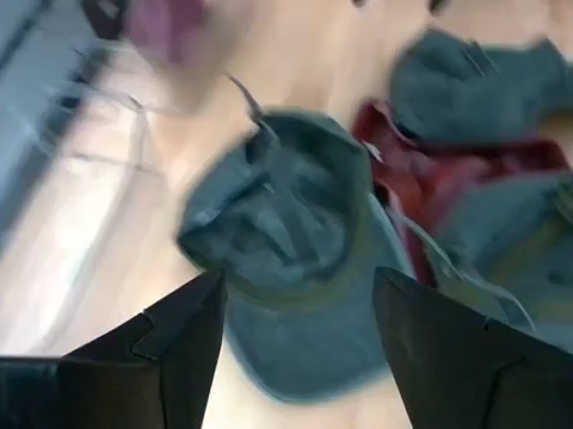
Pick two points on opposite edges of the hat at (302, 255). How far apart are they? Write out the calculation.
Physical size ≈ 25.6 cm
Opposite edges: (242, 139), (366, 379)
Size in pixels = sqrt((366 - 242)^2 + (379 - 139)^2) = 270 px
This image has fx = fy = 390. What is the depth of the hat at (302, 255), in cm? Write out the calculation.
Distance = focal length * physical size / size in pixels = 390 * 25.6 / 270 = 37.0 cm
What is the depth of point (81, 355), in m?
0.062
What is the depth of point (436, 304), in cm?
7.7
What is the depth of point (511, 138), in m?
0.346
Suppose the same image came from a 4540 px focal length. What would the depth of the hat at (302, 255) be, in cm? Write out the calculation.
Distance = focal length * physical size / size in pixels = 4540 * 25.6 / 270 = 430.5 cm
